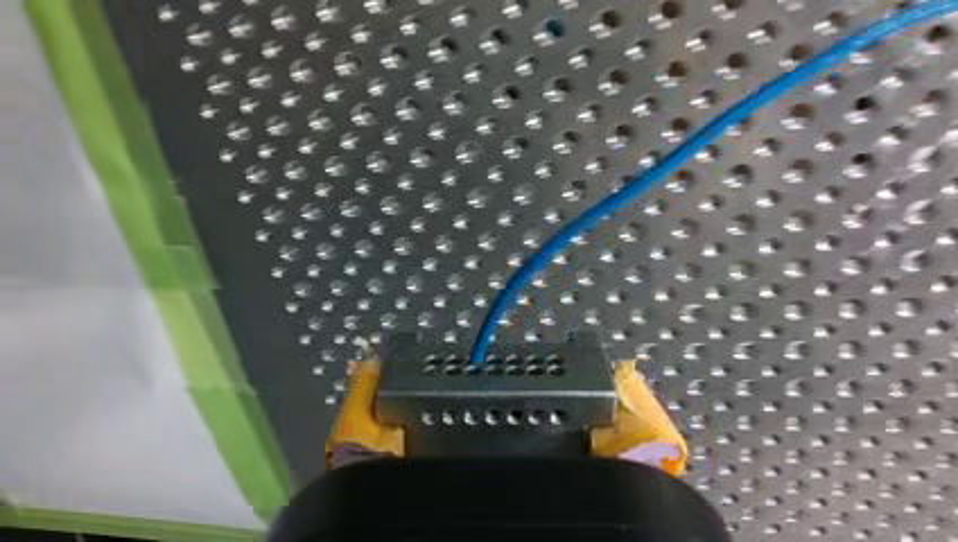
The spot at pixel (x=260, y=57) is 0 millimetres above the table.
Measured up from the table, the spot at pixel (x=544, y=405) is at 165 millimetres.
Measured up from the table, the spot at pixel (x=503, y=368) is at 158 millimetres.
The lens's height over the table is 250 millimetres.
